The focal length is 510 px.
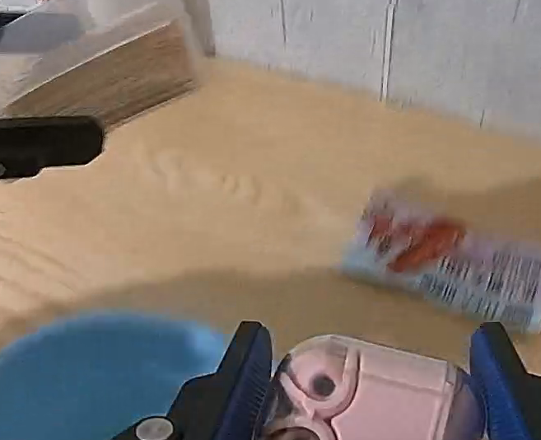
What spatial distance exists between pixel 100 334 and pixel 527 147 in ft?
1.12

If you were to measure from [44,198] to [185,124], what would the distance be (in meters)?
0.14

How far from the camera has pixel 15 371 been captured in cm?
23.1

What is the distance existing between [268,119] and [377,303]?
0.19 metres

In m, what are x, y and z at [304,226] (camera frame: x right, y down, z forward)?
(0.024, 0.004, 0.364)

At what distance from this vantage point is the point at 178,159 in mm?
418

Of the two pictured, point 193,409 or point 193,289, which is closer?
point 193,409

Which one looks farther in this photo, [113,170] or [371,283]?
[113,170]

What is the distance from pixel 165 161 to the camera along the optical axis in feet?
1.37

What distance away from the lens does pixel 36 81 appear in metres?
0.14

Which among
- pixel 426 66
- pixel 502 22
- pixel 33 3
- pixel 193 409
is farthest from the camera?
pixel 33 3

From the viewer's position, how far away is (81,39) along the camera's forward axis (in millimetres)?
146

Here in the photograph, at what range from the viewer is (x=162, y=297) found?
1.132 ft

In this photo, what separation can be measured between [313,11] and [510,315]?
27.3 cm

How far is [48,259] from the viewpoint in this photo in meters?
0.38

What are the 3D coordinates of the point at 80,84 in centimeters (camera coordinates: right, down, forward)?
(-5.8, -3.9, 14.1)

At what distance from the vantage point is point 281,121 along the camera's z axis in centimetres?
43.0

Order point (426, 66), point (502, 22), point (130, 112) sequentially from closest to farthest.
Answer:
1. point (130, 112)
2. point (502, 22)
3. point (426, 66)

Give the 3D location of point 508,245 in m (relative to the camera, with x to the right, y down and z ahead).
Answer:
(0.167, 0.019, 0.330)

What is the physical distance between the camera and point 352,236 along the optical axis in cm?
35.2

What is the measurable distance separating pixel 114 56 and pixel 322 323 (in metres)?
0.23

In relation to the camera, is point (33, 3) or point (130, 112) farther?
point (33, 3)

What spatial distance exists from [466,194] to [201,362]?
0.794 ft
